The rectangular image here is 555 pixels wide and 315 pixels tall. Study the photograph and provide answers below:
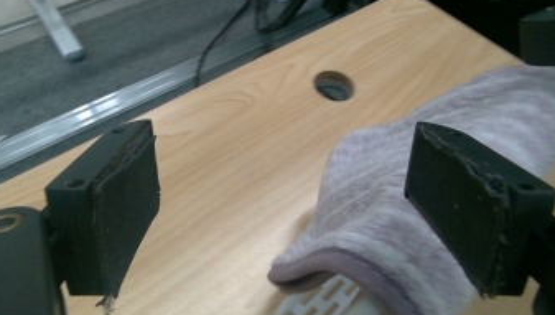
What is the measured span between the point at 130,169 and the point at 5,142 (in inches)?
47.88

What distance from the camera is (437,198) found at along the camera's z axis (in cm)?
9.3

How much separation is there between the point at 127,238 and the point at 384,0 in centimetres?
55.5

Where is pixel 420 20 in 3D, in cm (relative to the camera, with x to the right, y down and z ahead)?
(20.6, -19.7, 51.7)

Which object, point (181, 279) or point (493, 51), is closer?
point (181, 279)

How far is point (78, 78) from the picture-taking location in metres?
1.187

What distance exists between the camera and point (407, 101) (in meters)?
0.422

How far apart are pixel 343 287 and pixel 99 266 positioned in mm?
251

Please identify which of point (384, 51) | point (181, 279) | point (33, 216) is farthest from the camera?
point (384, 51)

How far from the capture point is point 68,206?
0.065m

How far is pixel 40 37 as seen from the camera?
126.5 cm

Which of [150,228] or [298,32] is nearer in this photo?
[150,228]

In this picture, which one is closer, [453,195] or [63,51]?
[453,195]

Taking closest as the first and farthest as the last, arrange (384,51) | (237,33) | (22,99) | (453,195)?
(453,195) < (384,51) < (22,99) < (237,33)

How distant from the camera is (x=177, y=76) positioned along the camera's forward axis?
125.6 cm

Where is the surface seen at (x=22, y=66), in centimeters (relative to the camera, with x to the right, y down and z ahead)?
(-88.8, -31.5, 117.6)

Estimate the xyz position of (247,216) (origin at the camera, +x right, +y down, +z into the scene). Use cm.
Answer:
(-2.7, 5.2, 31.6)

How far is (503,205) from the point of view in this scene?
7.0 centimetres

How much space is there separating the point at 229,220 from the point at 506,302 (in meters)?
0.240

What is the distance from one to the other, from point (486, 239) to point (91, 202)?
0.079 m

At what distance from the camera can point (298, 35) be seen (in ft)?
4.822

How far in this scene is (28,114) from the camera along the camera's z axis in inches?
42.49

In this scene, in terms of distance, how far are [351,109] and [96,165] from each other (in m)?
0.356
